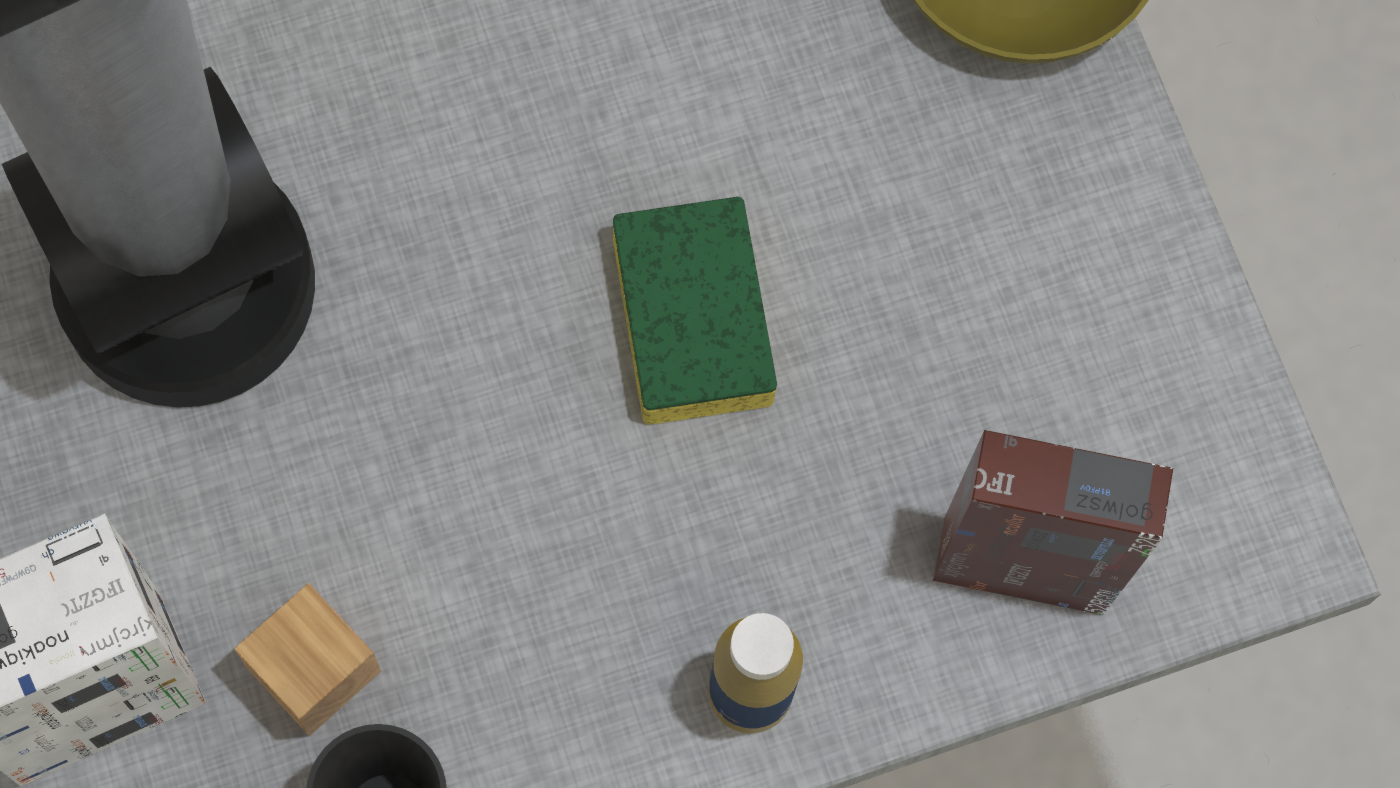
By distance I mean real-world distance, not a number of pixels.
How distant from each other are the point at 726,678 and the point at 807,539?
13.8cm

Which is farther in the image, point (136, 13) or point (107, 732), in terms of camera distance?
point (107, 732)

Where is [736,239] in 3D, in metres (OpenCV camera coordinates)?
(0.019, -0.083, 1.508)

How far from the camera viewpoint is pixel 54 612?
1.305 m

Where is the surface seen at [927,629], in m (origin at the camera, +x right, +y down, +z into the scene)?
(0.120, 0.124, 1.484)

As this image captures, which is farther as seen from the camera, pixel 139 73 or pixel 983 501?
pixel 983 501

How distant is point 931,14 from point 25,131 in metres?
0.587

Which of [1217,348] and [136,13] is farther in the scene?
[1217,348]

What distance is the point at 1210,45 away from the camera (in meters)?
2.501

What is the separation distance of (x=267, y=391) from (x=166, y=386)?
0.059 m

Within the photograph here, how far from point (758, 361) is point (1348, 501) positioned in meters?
1.039

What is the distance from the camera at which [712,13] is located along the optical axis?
158.2 centimetres

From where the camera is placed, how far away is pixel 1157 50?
8.196 feet

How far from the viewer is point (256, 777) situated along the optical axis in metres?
1.451

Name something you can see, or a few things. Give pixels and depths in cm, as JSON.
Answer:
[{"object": "bottle", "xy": [755, 673], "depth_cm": 135.1}, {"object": "block", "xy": [308, 659], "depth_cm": 142.0}]

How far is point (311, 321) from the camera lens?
4.998ft

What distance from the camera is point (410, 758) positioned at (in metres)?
1.413

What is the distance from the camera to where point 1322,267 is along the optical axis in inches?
96.20
